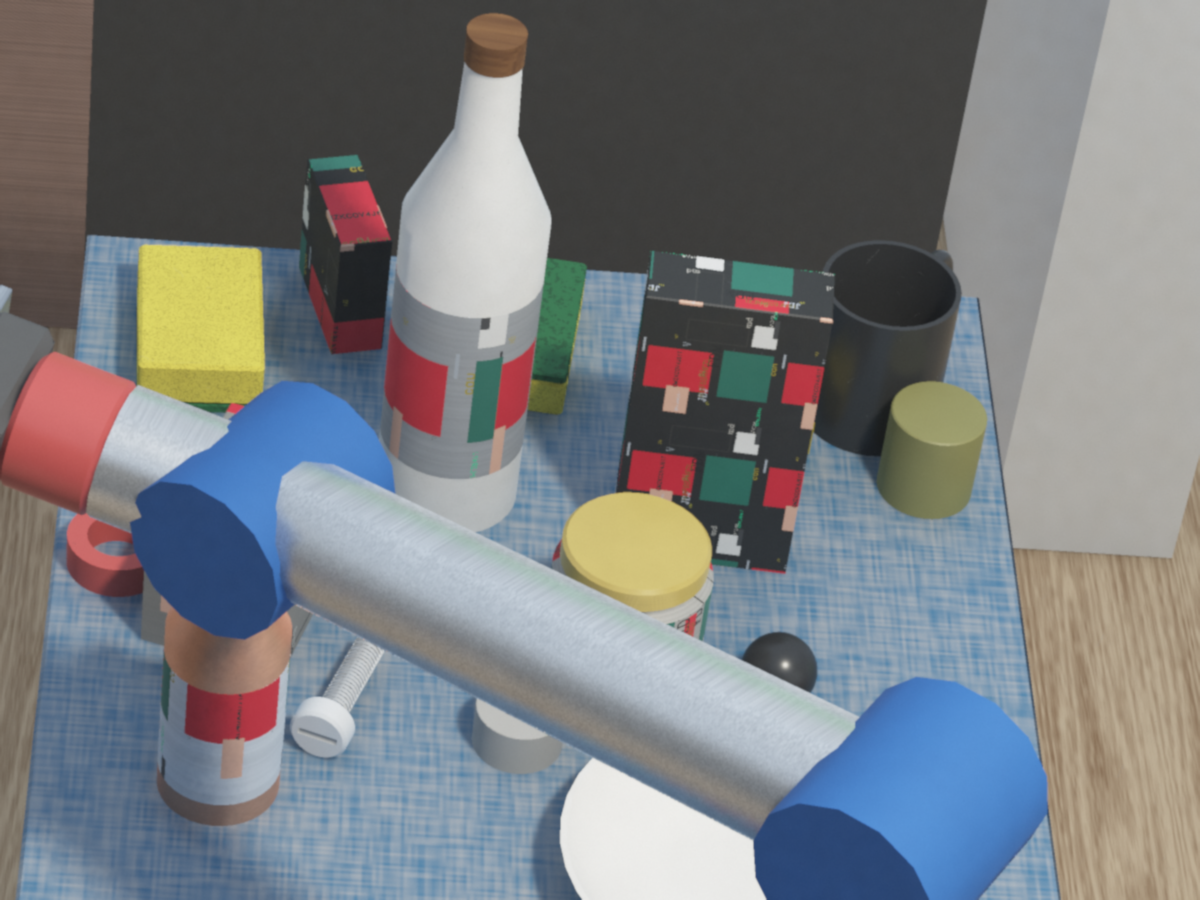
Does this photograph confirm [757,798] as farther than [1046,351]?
No

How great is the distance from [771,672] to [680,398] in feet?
0.488

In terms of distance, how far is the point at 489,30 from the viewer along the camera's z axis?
210.1 centimetres

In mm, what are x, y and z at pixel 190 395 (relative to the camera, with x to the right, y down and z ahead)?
(-220, -29, 2314)

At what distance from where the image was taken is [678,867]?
2.105 m

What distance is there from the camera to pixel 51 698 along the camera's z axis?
7.055ft

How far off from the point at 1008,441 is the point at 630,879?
156.6 cm

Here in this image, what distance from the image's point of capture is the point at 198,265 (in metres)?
2.364

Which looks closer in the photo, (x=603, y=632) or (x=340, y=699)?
(x=603, y=632)

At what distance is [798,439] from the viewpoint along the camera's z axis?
7.263ft

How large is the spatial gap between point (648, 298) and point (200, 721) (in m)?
0.316

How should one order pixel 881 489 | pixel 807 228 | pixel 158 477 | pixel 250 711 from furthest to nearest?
pixel 807 228 → pixel 881 489 → pixel 250 711 → pixel 158 477

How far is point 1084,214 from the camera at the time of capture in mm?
3443

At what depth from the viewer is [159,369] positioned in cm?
230.0

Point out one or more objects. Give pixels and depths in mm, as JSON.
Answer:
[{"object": "box", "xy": [727, 398], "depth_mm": 2199}]

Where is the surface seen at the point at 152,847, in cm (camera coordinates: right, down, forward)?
(-21.7, 19.2, 208.3)

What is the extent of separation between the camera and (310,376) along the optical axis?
2355 millimetres

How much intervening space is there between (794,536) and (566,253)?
44.5cm
